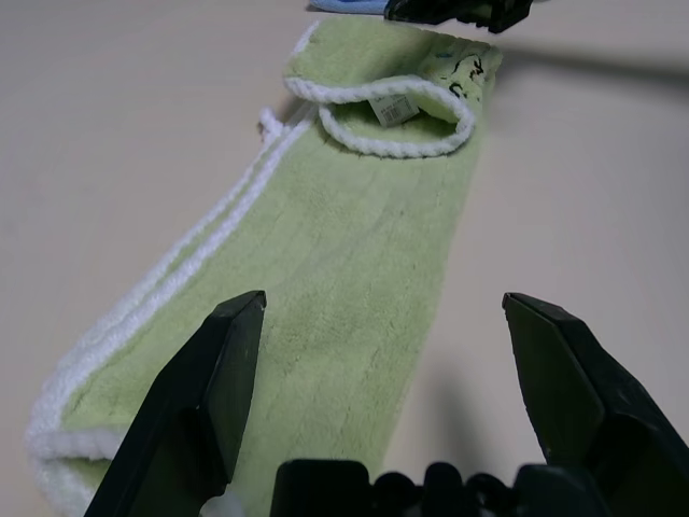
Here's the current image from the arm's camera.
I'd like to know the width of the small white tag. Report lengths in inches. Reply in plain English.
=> 0.7 inches
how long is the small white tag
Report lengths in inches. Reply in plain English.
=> About 1.0 inches, I think.
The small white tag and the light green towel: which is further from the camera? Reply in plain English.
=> It's the small white tag.
